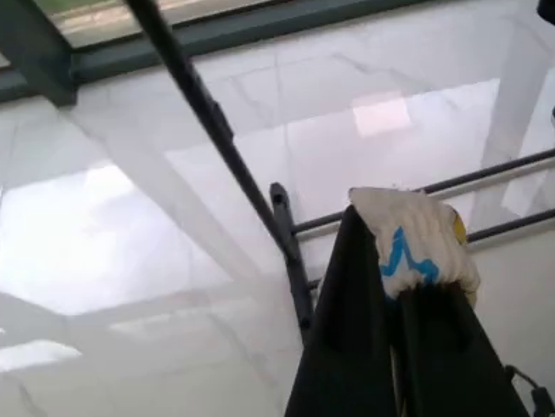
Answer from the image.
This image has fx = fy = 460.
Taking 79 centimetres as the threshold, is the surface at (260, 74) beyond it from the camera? Yep
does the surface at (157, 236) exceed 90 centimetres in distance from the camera Yep
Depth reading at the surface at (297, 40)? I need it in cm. About 152 centimetres
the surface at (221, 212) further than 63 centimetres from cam Yep
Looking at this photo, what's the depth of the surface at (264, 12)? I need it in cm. About 151 centimetres
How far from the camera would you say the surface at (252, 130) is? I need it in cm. About 135 centimetres
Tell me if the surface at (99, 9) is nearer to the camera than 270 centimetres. Yep
